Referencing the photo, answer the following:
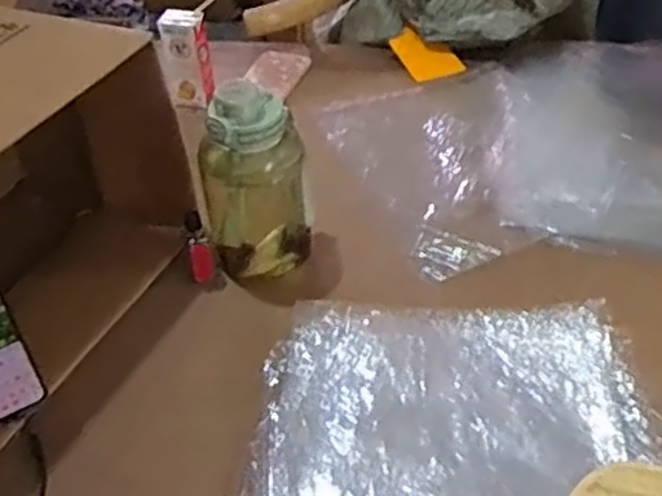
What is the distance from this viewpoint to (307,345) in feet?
2.364

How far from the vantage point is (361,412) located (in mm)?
684

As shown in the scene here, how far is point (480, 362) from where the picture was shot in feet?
2.358

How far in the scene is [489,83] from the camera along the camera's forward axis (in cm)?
112.0

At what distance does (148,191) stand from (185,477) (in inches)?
12.89

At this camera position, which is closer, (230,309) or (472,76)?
(230,309)

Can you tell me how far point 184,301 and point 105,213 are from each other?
6.16 inches

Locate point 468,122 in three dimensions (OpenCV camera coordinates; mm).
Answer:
(193, -176, 1044)

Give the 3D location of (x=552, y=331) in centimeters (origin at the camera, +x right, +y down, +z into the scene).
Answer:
(21.7, 8.2, 73.1)

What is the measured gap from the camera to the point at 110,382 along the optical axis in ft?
2.425

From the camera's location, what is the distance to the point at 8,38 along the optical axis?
0.746m

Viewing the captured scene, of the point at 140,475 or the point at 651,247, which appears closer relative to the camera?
the point at 140,475

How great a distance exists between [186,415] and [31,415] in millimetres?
143

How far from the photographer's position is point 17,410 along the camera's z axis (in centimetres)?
68.8

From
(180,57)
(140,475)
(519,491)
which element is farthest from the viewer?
(180,57)

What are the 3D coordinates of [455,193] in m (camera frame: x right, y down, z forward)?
(0.155, -0.068, 0.926)

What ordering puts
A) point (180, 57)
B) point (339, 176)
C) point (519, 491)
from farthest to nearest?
point (180, 57)
point (339, 176)
point (519, 491)

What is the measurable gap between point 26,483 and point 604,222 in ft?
2.175

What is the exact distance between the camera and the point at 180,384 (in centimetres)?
75.8

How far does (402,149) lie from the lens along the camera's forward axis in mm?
1005

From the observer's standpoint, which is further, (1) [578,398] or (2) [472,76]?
(2) [472,76]

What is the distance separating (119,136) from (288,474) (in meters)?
0.393

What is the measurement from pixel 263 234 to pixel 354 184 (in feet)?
0.576
